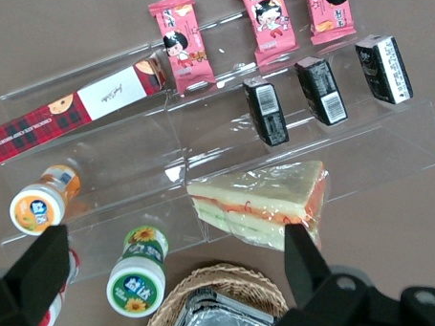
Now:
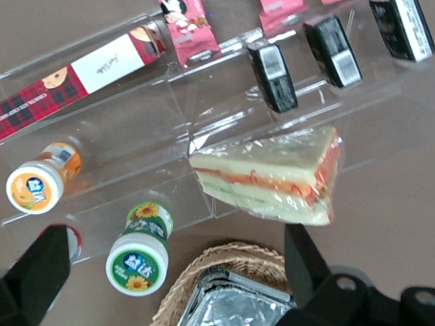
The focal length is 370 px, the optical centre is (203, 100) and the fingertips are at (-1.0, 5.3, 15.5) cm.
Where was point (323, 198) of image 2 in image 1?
[311, 229]
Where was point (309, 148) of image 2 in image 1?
[299, 182]
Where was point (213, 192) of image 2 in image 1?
[208, 219]
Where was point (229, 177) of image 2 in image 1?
[225, 206]
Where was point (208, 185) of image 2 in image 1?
[204, 212]
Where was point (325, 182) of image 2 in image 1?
[313, 214]
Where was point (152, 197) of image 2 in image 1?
[148, 221]
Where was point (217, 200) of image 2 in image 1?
[211, 225]
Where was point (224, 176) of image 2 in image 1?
[219, 204]
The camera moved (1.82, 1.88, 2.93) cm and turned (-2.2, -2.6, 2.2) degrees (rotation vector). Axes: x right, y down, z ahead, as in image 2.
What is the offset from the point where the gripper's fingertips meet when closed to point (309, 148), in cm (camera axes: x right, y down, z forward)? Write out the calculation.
In image 1: (299, 182)
Lens distortion: small
With the camera's turn undone = (299, 182) rotated by (2.2, 2.6, -2.2) degrees = (319, 164)
Disparity in y = 164 − 148 = 16 px
Pixels from centre = 164 − 100 = 64 px
Depth = (focal length × move down − pixels from centre × move ahead) / disparity = (370 × 1.88 − 64 × 2.93) / 16 = (695.6 − 187.52) / 16 = 508.08 / 16 = 31.8 cm
Right of the camera = (x − centre x) × depth / focal length = (309 − 203) × 31.8 / 370 = 9.1 cm
Down from the camera = (y − centre y) × depth / focal length = (148 − 100) × 31.8 / 370 = 4.1 cm
Offset = (right, down, depth) − fingertips = (9.1, 4.1, 31.8) − (-1.0, 5.3, 15.5) = (10.1, -1.2, 16.3) cm
Would closing now pinch that exact spot? no
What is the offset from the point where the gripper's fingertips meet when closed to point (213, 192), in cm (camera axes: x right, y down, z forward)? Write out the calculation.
In image 1: (208, 219)
Lens distortion: small
With the camera's turn undone = (208, 219) rotated by (2.2, 2.6, -2.2) degrees = (229, 203)
Disparity in x = 229 − 213 = 16 px
Pixels from centre = 229 − 203 = 26 px
Depth = (focal length × move right − pixels from centre × move ahead) / disparity = (370 × 1.82 − 26 × 2.93) / 16 = (673.4 − 76.18) / 16 = 597.22 / 16 = 37.3 cm
Right of the camera = (x − centre x) × depth / focal length = (213 − 203) × 37.3 / 370 = 1.0 cm
Down from the camera = (y − centre y) × depth / focal length = (192 − 100) × 37.3 / 370 = 9.3 cm
Offset = (right, down, depth) − fingertips = (1.0, 9.3, 37.3) − (-1.0, 5.3, 15.5) = (2.0, 4.0, 21.8) cm
Would closing now pinch that exact spot? no
